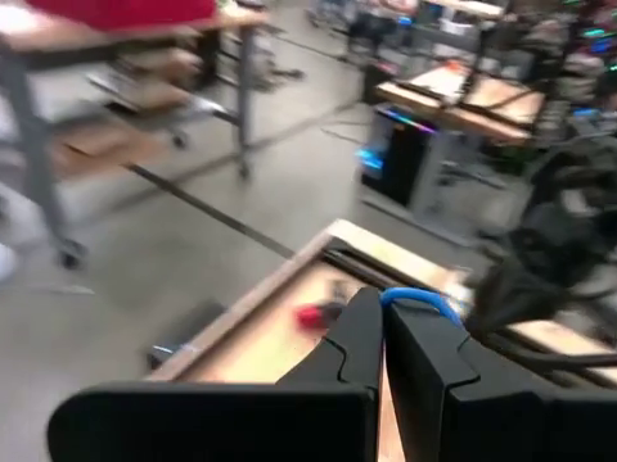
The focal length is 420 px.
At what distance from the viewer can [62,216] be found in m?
1.760

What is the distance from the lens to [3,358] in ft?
5.062

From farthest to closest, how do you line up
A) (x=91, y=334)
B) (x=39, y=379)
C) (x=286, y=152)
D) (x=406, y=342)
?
(x=286, y=152) → (x=91, y=334) → (x=39, y=379) → (x=406, y=342)

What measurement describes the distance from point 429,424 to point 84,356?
179.1 cm

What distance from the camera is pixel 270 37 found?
5.397m

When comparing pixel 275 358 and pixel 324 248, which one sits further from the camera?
pixel 324 248

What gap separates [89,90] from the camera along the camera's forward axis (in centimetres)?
240.0

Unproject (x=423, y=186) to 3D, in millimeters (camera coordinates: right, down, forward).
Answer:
(700, -269, 2481)

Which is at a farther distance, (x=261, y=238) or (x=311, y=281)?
(x=261, y=238)

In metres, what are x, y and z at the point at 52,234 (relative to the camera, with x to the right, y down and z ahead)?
(-1.042, 0.013, 1.768)

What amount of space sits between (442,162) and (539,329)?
161.1 cm

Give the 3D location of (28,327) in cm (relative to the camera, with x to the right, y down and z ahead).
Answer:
(-106.4, 37.1, 165.5)

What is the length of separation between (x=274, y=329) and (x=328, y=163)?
2.384m

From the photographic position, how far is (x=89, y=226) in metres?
2.171

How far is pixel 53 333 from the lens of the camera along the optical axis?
5.420 feet

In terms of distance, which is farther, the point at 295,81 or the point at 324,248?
the point at 295,81

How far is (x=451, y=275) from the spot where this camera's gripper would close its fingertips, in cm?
93.1

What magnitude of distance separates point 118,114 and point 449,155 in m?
1.794

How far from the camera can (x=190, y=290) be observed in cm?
191.0

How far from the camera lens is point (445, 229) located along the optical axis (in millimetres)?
2529

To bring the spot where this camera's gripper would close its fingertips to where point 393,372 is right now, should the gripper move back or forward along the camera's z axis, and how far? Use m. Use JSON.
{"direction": "back", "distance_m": 0.019}

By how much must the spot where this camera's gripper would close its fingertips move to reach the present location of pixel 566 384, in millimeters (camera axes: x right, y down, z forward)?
(469, 271, 636)

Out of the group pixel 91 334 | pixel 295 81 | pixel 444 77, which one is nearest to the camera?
pixel 91 334

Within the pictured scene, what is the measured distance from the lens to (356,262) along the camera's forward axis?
95.9 cm

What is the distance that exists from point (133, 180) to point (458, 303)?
220.6 centimetres

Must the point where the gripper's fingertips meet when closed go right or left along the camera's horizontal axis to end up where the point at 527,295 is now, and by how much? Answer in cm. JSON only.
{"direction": "right", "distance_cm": 20.0}

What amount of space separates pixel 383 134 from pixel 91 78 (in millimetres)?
1710
